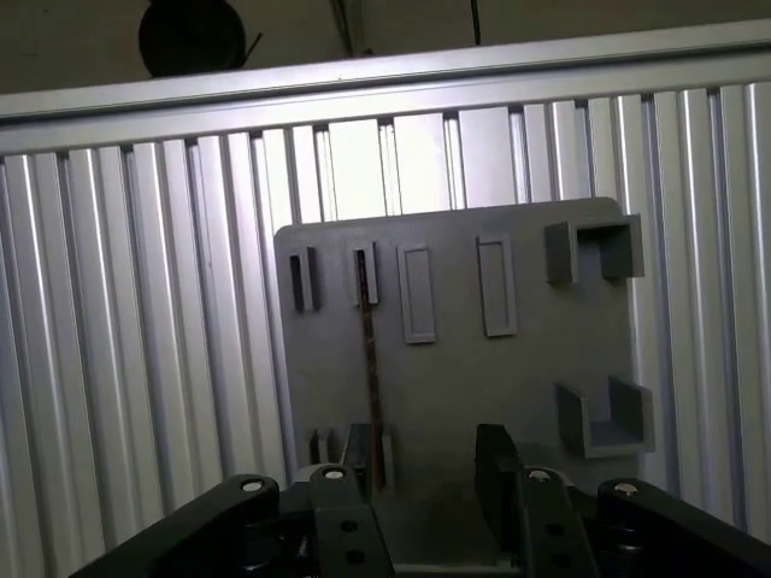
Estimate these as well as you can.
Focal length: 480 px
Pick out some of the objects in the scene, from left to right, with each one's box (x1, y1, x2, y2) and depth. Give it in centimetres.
1. black round object: [139, 0, 246, 77]; 109.0 cm
2. gray plastic board: [275, 199, 642, 564]; 28.3 cm

